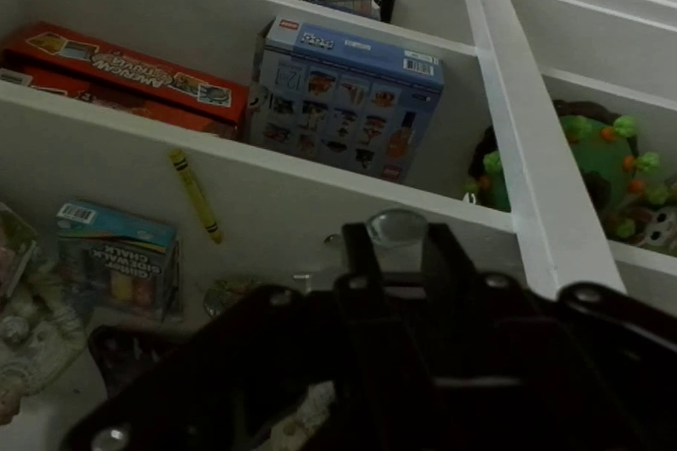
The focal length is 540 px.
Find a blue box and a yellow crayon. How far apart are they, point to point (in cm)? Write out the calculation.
Blue box: pixel (347, 89), depth ≈ 57.5 cm
Yellow crayon: pixel (176, 155), depth ≈ 37.3 cm
Gap across the image ≈ 15.8 cm
Depth gap = 57.5 − 37.3 = 20.2 cm
Distance = √(gap across the image² + depth gap²) = √(15.8² + 20.2²) = 25.6 cm
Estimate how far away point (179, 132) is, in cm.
38.4
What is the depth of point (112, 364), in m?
0.536
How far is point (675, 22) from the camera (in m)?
0.833
